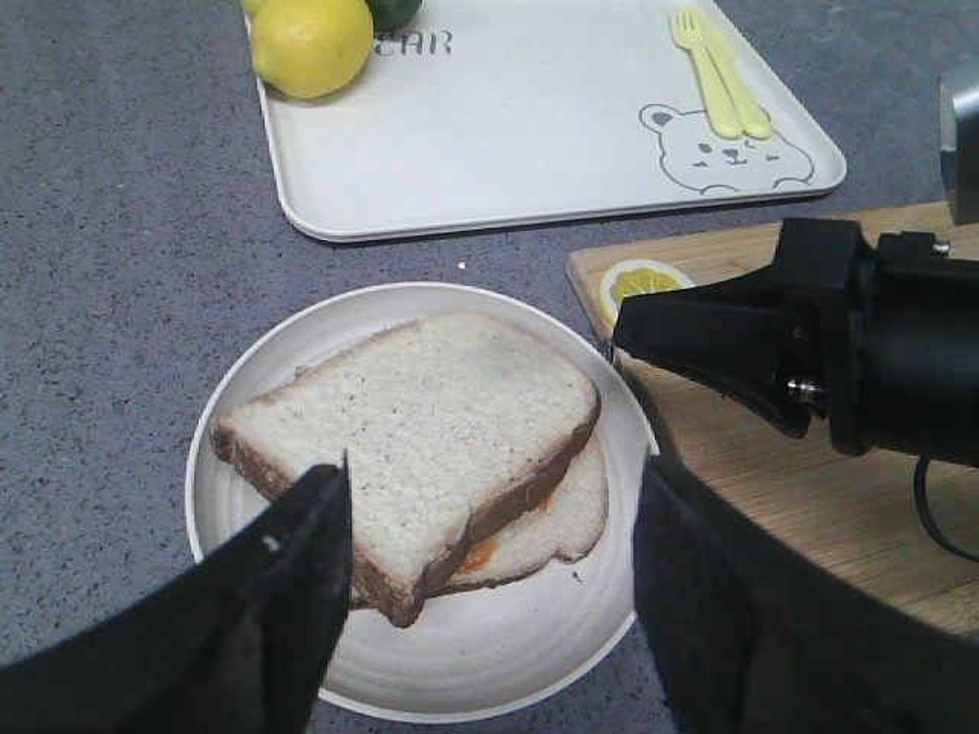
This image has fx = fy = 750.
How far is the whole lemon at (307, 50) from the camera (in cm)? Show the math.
Real span: about 7.3 cm
Endpoints: (251, 50), (370, 50)
Apparent span = 370 - 251 = 119 px
Depth = focal length * real span / apparent span = 750 * 7.3 / 119 = 46.0 cm
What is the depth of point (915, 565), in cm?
33.0
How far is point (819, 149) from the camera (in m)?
0.527
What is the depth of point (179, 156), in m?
0.439
